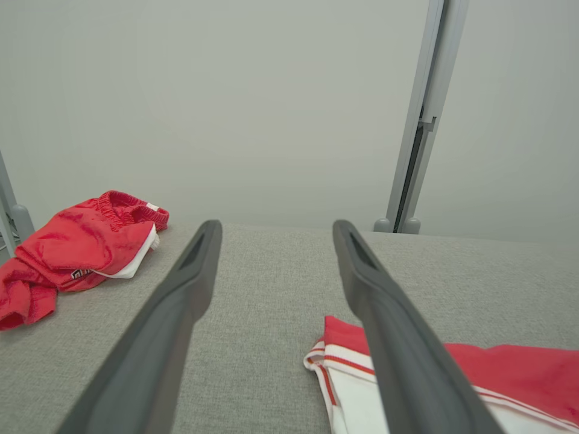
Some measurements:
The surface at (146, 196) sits 30.1 inches from the camera.
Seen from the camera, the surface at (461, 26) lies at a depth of 23.3 inches.
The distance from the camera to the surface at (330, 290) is 12.5 inches.
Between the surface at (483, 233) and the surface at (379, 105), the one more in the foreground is the surface at (379, 105).
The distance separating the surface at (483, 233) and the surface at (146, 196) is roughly 36.2 inches.
